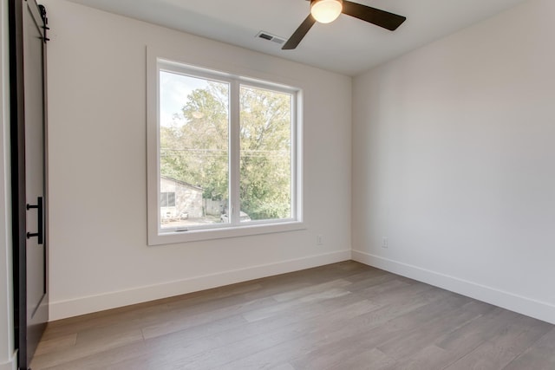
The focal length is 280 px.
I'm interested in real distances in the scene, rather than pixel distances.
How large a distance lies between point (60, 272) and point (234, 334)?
5.26 ft

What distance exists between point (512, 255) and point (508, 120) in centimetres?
124

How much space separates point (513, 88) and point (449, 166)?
2.92 feet

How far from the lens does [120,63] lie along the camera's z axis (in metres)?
2.64

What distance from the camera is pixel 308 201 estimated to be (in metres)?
3.88

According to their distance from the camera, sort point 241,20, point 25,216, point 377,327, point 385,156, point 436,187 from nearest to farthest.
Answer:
point 25,216
point 377,327
point 241,20
point 436,187
point 385,156

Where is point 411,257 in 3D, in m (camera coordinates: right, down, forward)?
(1.65, 0.90, 3.48)

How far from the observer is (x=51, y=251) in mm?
2395

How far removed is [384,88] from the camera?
12.4 feet

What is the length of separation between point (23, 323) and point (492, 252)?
3745 millimetres

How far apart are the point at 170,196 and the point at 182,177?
0.79 ft

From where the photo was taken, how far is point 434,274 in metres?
3.22

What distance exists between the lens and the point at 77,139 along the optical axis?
2484 millimetres

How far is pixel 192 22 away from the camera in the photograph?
2748mm

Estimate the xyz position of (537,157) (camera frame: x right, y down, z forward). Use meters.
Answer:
(2.24, -0.24, 2.44)

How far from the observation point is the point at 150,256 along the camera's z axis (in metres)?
2.81

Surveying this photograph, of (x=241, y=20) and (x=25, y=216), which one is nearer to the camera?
(x=25, y=216)

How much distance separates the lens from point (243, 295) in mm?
2916

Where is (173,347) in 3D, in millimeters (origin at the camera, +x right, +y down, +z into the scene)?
(-739, 1157, 2018)

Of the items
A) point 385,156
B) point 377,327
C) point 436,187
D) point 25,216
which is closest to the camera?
point 25,216

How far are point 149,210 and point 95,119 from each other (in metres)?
0.95

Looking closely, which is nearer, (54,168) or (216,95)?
(54,168)

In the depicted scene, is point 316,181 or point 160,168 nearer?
point 160,168
